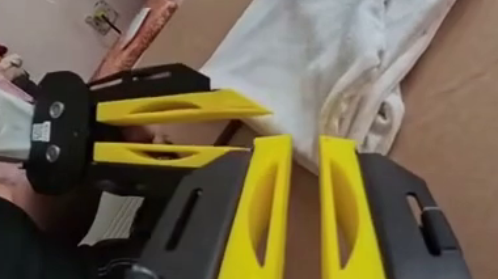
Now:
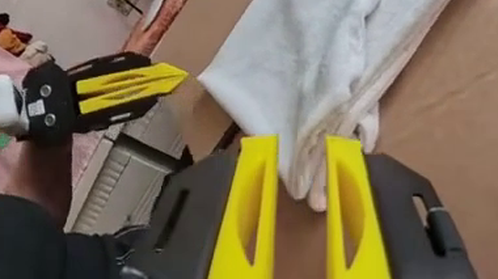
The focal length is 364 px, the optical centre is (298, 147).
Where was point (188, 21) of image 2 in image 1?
[173, 34]
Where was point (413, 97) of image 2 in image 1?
[432, 83]
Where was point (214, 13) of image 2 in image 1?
[202, 24]
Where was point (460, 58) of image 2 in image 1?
[478, 44]
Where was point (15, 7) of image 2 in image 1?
out of view
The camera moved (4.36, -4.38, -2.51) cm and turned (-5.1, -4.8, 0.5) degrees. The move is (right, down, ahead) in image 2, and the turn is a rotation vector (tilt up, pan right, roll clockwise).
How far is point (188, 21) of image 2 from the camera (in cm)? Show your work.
Match in image 1: (173, 34)
Lens distortion: too large to triangulate
Depth ≈ 103.3 cm
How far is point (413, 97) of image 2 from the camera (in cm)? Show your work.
Match in image 1: (432, 83)
Lens distortion: too large to triangulate
Depth ≈ 33.8 cm
